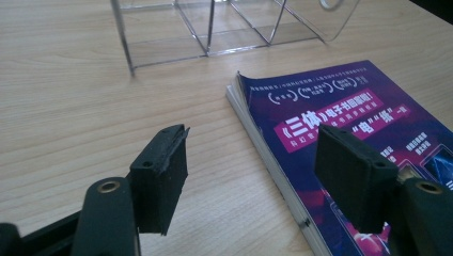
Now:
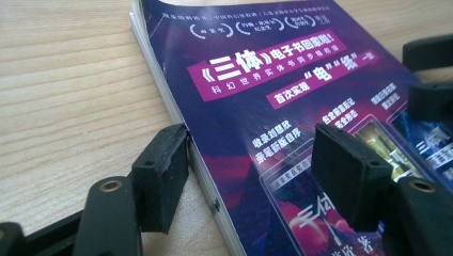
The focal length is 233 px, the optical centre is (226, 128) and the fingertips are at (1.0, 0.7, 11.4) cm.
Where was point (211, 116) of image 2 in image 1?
[294, 163]
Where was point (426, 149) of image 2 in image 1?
out of view
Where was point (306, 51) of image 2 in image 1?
[351, 109]
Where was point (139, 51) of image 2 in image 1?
[233, 113]
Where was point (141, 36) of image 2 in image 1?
[239, 105]
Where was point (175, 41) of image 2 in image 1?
[262, 108]
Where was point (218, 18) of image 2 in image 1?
[285, 86]
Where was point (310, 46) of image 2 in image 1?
[354, 104]
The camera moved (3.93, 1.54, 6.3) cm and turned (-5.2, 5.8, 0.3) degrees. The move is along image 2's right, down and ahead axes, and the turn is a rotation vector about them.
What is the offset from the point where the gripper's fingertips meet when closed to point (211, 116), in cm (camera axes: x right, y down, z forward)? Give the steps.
Same point in image 1: (294, 163)
Lens distortion: small
With the camera's turn undone = (294, 163) rotated by (5.2, -5.8, -0.3) degrees = (269, 141)
Parallax in x = 269 − 211 = 58 px
Pixels from centre = 269 − 226 = 43 px
Depth = (focal length × move right − pixels from centre × move ahead) ÷ parallax = (233 × 3.93 − 43 × 6.3) ÷ 58 = (915.69 − 270.9) ÷ 58 = 644.79 ÷ 58 = 11.1 cm
Right of the camera = (x − centre x) × depth ÷ focal length = (211 − 226) × 11.1 ÷ 233 = -0.7 cm
Down from the camera = (y − centre y) × depth ÷ focal length = (116 − 128) × 11.1 ÷ 233 = -0.6 cm
Offset = (right, down, depth) − fingertips = (-0.7, -0.6, 11.1) − (1.0, 0.7, 11.4) = (-1.7, -1.3, -0.3) cm
Between the fingers? maybe
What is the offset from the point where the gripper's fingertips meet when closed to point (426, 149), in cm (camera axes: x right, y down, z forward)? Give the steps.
Same point in image 1: out of view, so can't triangulate
Estimated depth ≈ 13.5 cm
Right of the camera ≈ 11.8 cm
Down from the camera ≈ 1.3 cm
Offset = (right, down, depth) − fingertips = (11.8, 1.3, 13.5) − (1.0, 0.7, 11.4) = (10.8, 0.6, 2.1) cm
Between the fingers? no
